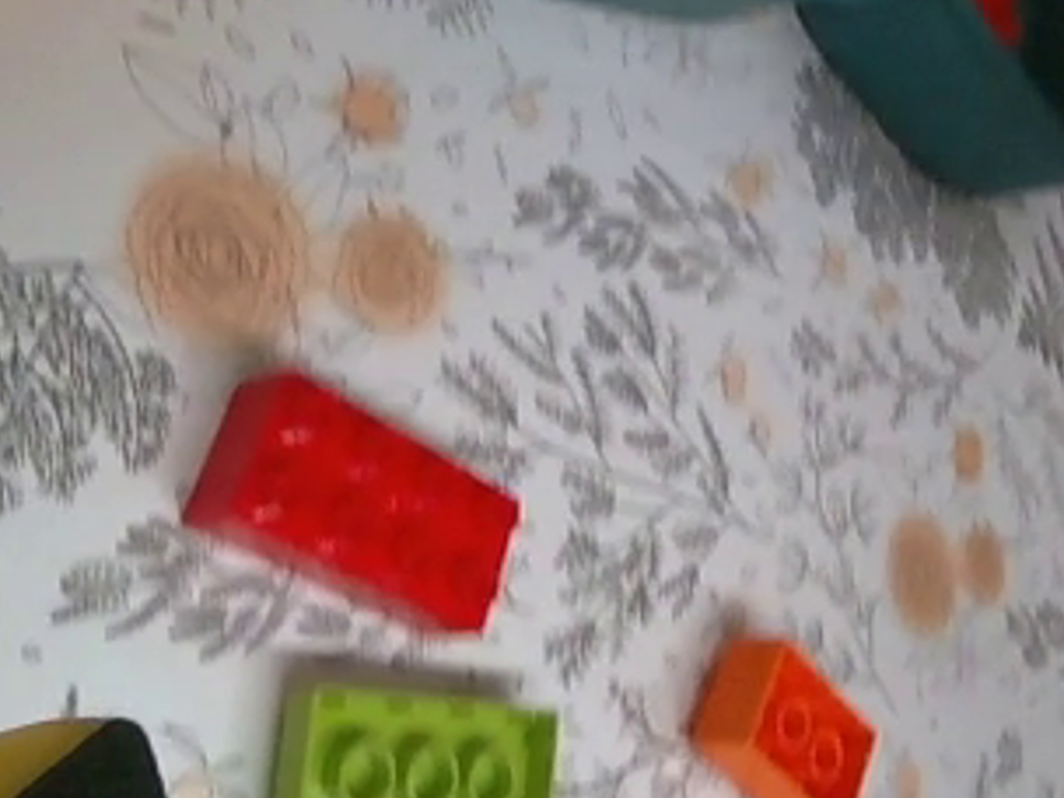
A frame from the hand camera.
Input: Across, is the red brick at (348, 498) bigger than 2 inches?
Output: No
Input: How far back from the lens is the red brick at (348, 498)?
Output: Roughly 26.6 centimeters
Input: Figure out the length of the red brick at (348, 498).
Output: Roughly 6.6 centimeters
